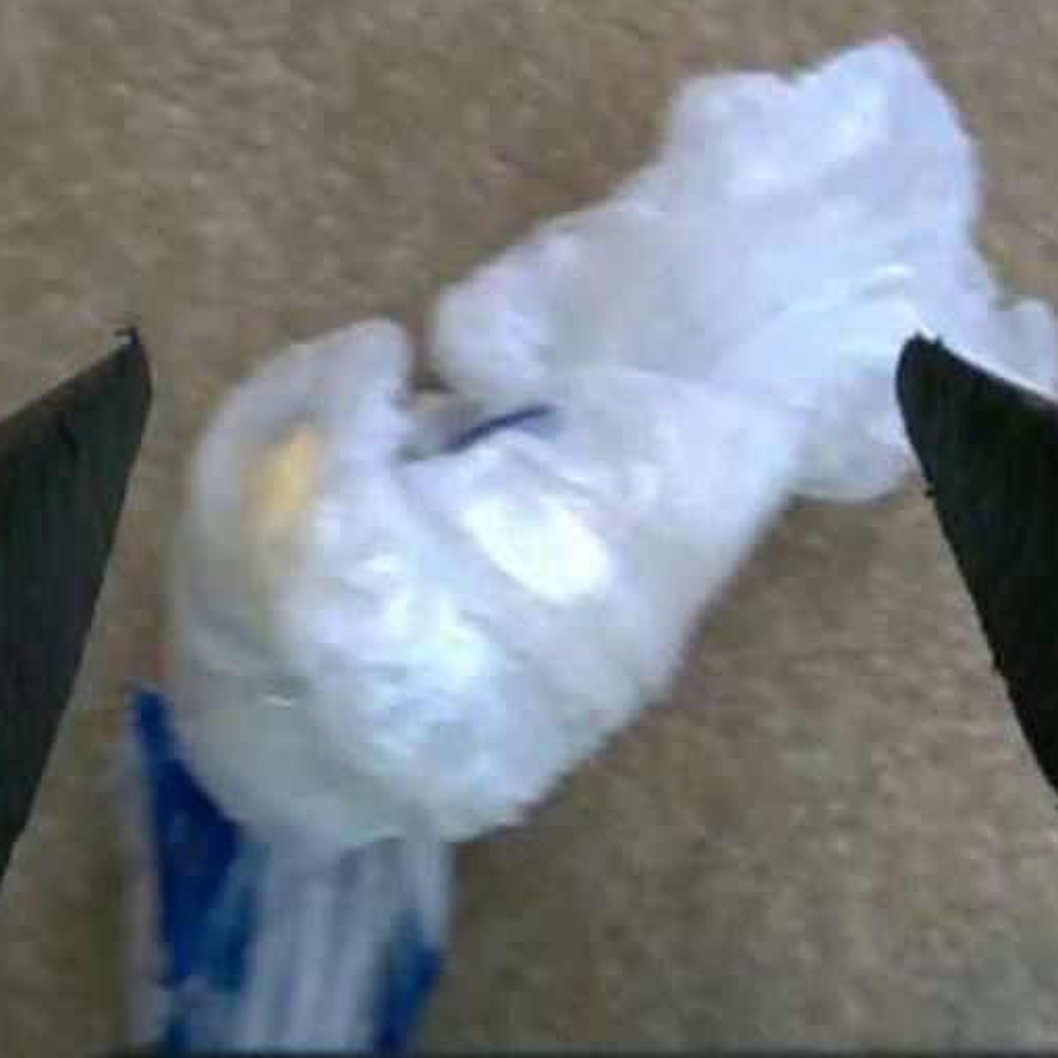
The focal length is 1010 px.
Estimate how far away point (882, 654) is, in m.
0.17
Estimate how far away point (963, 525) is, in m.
0.11
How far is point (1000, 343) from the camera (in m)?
0.17
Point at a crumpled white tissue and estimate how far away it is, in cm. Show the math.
Pixel: (604, 457)
Edges: (179, 731), (977, 205)
Apparent span = √((977 − 179)² + (731 − 205)²) = 956 px
Physical span ≈ 14.3 cm
Depth = focal length × physical span / apparent span = 1010 × 14.3 / 956 = 15.1 cm
